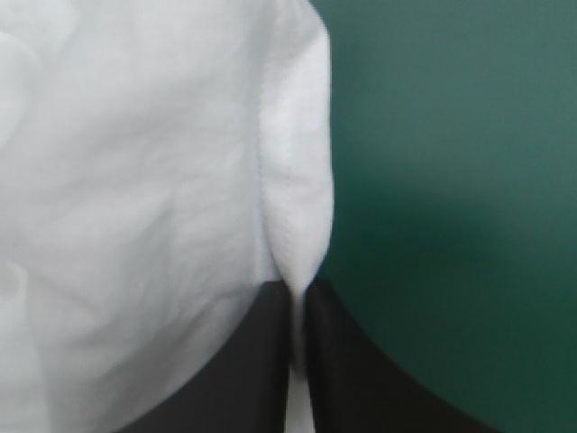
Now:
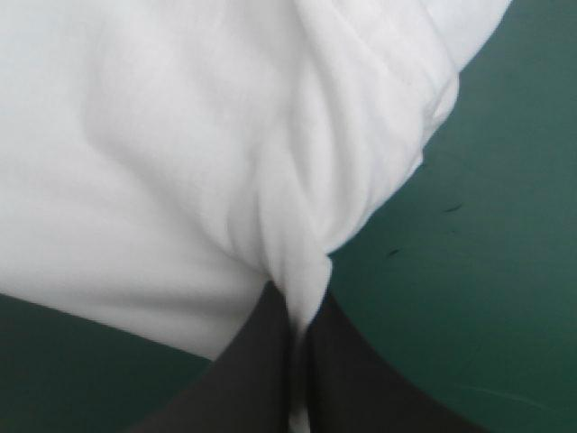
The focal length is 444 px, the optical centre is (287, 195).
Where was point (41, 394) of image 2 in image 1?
out of view
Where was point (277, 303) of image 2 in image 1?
on the gripper
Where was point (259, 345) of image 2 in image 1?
on the gripper
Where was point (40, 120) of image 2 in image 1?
out of view
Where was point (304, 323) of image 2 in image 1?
on the gripper
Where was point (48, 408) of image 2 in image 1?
out of view
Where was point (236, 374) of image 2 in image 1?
on the gripper
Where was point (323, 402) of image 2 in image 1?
on the gripper
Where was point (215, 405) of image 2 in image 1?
on the gripper
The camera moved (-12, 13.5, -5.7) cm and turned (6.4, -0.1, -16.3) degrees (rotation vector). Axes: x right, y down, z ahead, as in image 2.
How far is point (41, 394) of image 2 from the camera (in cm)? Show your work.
Same point in image 1: out of view, so can't triangulate
Depth by eye ≈ 22.7 cm
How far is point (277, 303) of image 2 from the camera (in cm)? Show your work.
Same point in image 1: it moves with the camera, so can't triangulate
Depth by eye ≈ 10.3 cm
